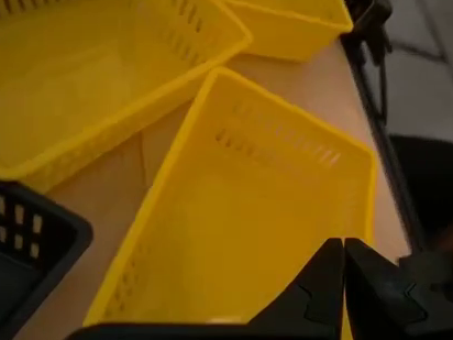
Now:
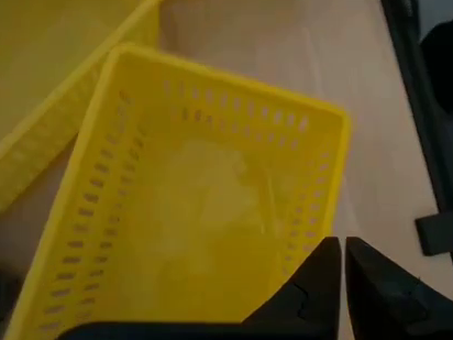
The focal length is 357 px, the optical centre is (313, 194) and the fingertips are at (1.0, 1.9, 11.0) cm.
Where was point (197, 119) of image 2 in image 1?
[245, 148]
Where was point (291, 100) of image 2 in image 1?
[335, 135]
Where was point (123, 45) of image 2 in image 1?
[223, 69]
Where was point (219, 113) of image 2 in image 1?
[268, 143]
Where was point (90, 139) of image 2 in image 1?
[185, 144]
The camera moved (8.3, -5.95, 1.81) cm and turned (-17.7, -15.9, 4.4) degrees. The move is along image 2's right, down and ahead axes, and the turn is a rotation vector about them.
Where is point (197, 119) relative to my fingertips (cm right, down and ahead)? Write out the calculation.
In image 1: (245, 148)
Lens distortion: small
Corrected for the turn = (245, 148) rotated by (17.7, 15.9, -4.4) degrees = (336, 30)
Disparity in x = 336 - 197 = 139 px
Pixels from centre = 336 - 313 = 23 px
Depth = (focal length * move right - pixels from centre * move ahead) / disparity = (357 * 8.3 - 23 * 1.81) / 139 = (2963.1 - 41.63) / 139 = 2921.47 / 139 = 21.0 cm
Right of the camera = (x - centre x) * depth / focal length = (197 - 313) * 21.0 / 357 = -6.8 cm
Down from the camera = (y - centre y) * depth / focal length = (119 - 194) * 21.0 / 357 = -4.4 cm
Offset = (right, down, depth) - fingertips = (-6.8, -4.4, 21.0) - (1.0, 1.9, 11.0) = (-7.8, -6.3, 10.0) cm
Between the fingers? no
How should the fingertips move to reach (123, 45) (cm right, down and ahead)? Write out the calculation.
In image 1: (223, 69)
Lens distortion: small
Corrected for the turn = (223, 69) rotated by (17.7, 15.9, -4.4) degrees = (303, -62)
Disparity in x = 303 - 123 = 180 px
Pixels from centre = 303 - 313 = -10 px
Depth = (focal length * move right - pixels from centre * move ahead) / disparity = (357 * 8.3 - (-10) * 1.81) / 180 = (2963.1 - (-18.1)) / 180 = 2981.2 / 180 = 16.6 cm
Right of the camera = (x - centre x) * depth / focal length = (123 - 313) * 16.6 / 357 = -8.8 cm
Down from the camera = (y - centre y) * depth / focal length = (45 - 194) * 16.6 / 357 = -6.9 cm
Offset = (right, down, depth) - fingertips = (-8.8, -6.9, 16.6) - (1.0, 1.9, 11.0) = (-9.8, -8.8, 5.6) cm
Between the fingers? no
